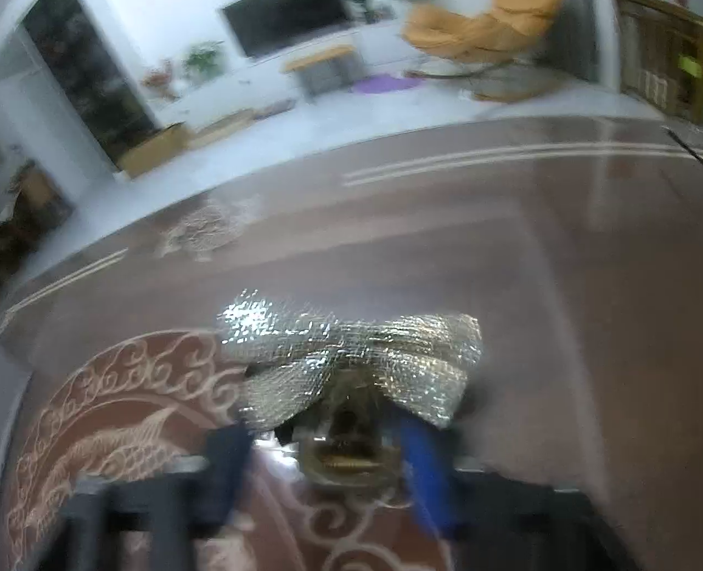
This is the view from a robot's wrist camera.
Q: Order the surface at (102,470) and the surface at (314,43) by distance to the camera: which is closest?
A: The surface at (102,470) sits closer.
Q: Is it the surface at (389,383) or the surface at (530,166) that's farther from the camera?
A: The farther one is the surface at (530,166).
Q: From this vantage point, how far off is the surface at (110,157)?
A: About 233.8 cm.
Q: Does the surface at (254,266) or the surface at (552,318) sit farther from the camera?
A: My answer is the surface at (254,266).
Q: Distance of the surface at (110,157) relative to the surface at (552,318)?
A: Just about 340.9 cm.
